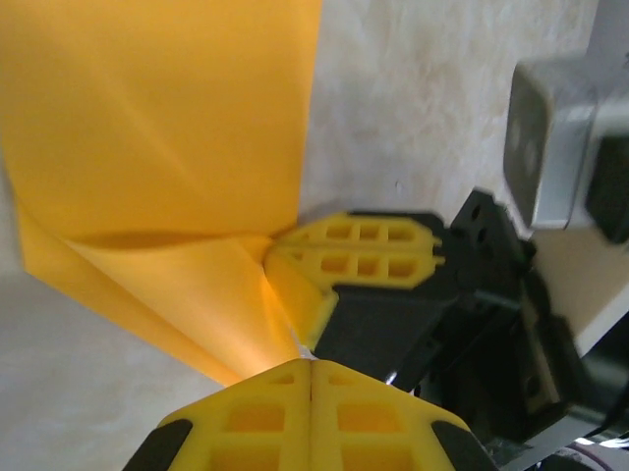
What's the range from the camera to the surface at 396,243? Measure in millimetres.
It's about 143 millimetres away.
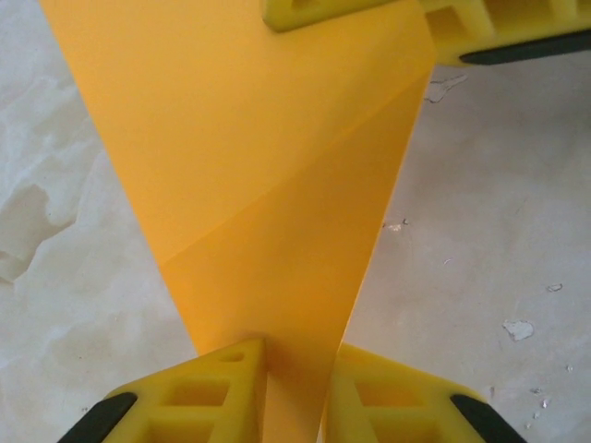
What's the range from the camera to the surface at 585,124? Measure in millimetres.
It's about 109 millimetres away.
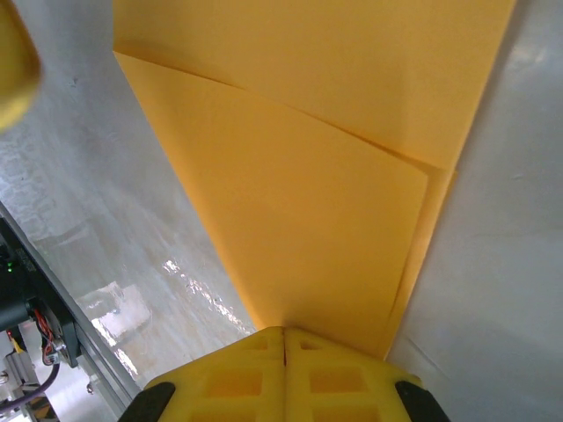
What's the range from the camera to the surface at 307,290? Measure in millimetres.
It's about 82 millimetres away.
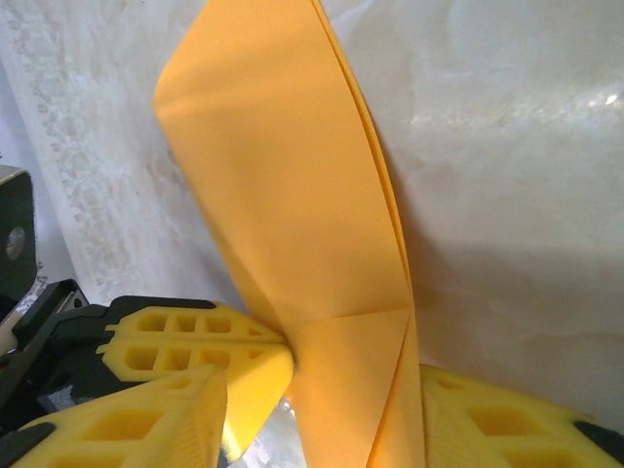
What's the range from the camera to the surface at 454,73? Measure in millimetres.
It's about 70 millimetres away.
